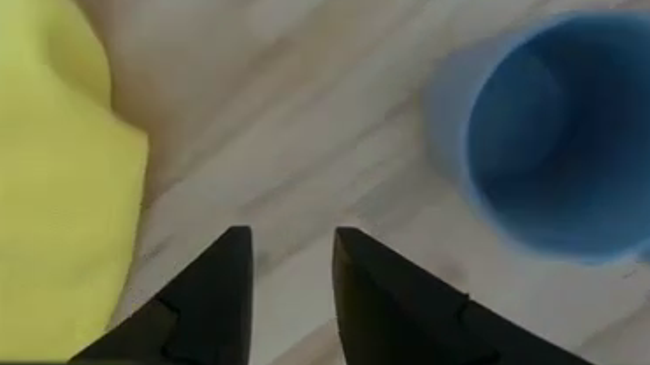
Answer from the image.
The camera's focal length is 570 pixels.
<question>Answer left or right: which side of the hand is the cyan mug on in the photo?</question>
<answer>right</answer>
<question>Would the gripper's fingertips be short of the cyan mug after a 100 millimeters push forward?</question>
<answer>yes</answer>
